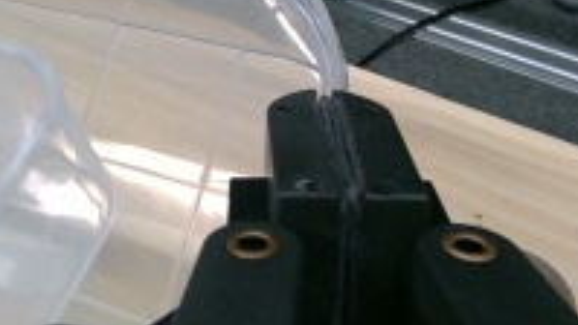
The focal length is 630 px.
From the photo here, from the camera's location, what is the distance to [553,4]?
3.926 ft

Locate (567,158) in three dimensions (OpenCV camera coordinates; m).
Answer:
(0.125, -0.003, 0.290)

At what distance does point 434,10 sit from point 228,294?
1.229 metres

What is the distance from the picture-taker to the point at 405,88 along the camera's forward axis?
0.316 meters

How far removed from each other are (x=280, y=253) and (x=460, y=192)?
0.747 ft

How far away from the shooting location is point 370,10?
4.049 feet

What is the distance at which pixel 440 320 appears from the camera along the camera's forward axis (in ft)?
0.217

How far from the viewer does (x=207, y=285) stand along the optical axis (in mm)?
64

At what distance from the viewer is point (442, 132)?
0.301 meters

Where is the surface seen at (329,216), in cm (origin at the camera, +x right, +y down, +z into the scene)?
(0.5, 0.6, 7.8)

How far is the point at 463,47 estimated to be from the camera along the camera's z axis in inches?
45.97

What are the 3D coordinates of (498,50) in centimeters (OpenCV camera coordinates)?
(38.2, -20.6, 115.7)

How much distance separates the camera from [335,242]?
0.078 metres

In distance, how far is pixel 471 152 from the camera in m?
0.295
